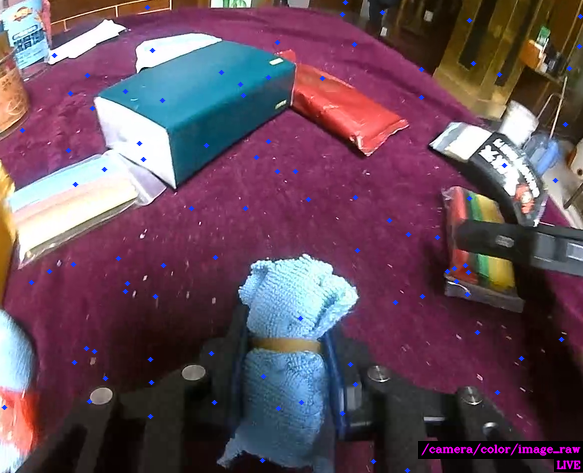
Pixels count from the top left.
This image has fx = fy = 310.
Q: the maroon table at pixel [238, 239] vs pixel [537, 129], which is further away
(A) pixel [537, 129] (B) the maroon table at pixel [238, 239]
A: A
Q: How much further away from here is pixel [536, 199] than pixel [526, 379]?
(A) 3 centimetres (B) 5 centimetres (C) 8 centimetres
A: C
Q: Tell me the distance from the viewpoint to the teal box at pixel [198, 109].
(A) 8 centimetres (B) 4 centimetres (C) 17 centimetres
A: C
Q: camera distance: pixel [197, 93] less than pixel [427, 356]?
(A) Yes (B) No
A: B
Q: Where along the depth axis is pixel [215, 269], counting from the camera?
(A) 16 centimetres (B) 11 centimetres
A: A
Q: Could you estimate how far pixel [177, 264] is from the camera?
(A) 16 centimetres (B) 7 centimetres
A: A
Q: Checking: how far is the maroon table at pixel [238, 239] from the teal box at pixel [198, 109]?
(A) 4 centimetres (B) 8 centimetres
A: B
